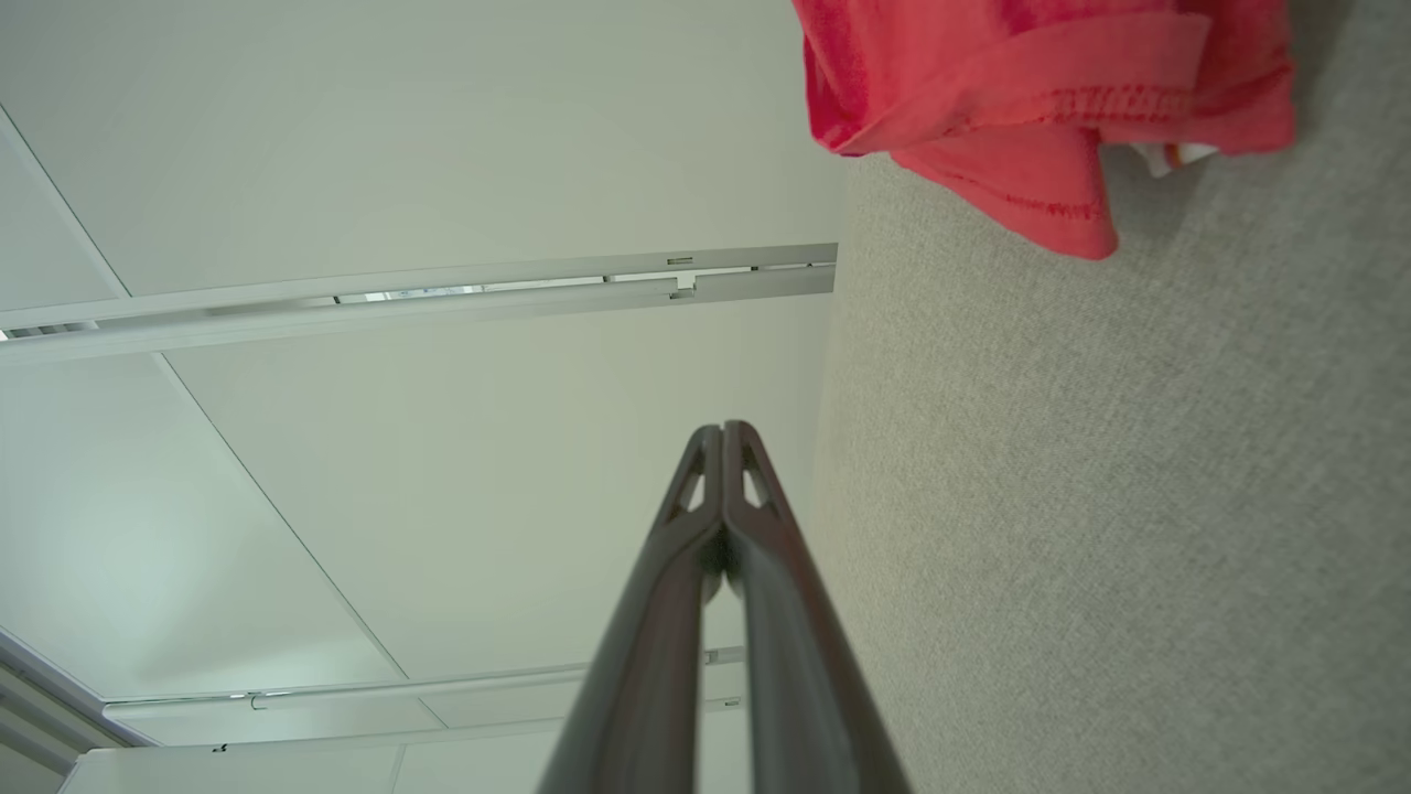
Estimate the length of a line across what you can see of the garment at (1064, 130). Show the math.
Actual size ≈ 11.8 cm
Endpoints: (810, 130), (1294, 130)
Apparent size = 1294 - 810 = 484 px
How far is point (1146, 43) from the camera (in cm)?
9.1
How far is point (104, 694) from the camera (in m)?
1.20
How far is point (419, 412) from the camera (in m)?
0.84
